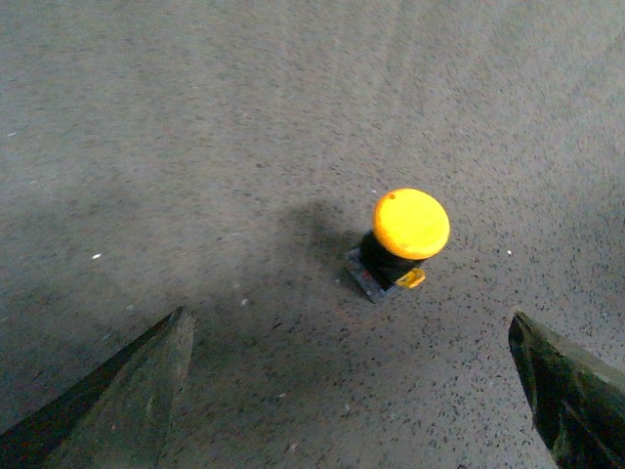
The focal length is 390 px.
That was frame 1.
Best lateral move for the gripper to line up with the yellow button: right.
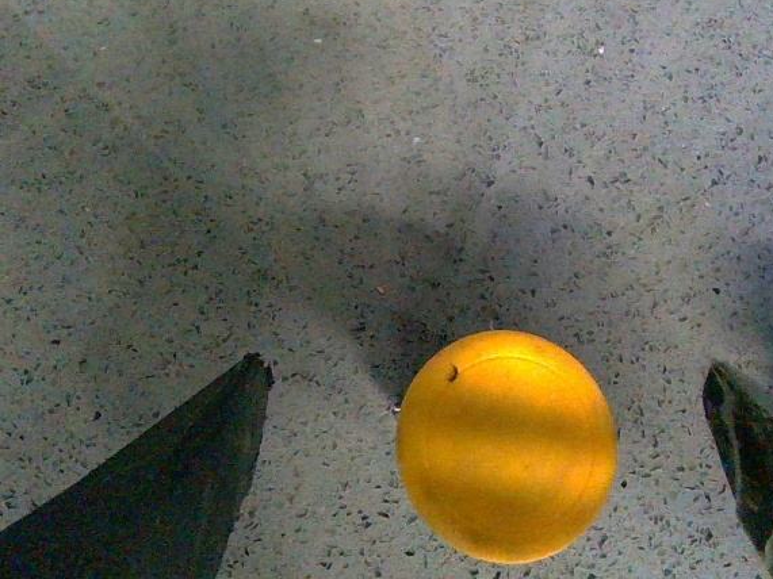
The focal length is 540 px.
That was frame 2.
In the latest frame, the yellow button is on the right.
